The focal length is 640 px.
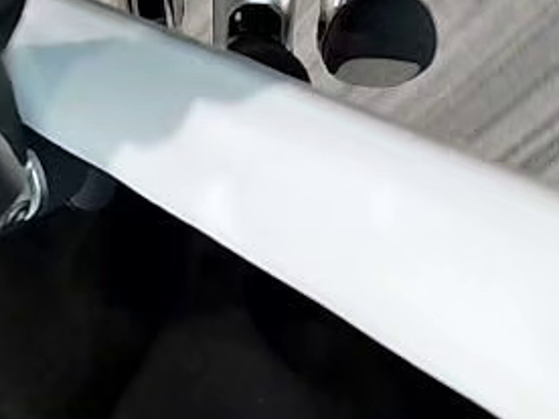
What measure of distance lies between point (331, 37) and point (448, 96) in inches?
29.08

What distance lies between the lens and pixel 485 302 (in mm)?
75

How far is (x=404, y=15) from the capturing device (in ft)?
0.408

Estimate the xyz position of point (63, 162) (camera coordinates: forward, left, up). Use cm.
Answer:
(9.7, 3.4, 0.7)

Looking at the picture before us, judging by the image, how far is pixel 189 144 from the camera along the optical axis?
8.7cm

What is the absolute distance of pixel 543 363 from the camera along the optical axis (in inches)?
2.87

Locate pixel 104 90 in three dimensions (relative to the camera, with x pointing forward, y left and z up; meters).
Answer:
(0.091, 0.026, 0.018)

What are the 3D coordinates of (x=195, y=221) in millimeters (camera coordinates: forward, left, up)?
(89, 12, -2)

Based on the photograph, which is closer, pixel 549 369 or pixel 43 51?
pixel 549 369

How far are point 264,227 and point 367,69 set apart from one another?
5.4 cm

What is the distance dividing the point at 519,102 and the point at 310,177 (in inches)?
29.61

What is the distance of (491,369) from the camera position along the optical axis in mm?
75

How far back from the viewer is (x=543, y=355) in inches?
2.87

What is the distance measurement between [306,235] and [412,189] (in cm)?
1.4

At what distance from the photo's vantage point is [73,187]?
0.339ft

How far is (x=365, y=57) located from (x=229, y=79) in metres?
0.043

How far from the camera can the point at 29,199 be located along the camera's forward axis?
93 millimetres

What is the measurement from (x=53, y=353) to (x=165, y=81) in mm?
52

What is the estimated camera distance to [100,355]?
106mm
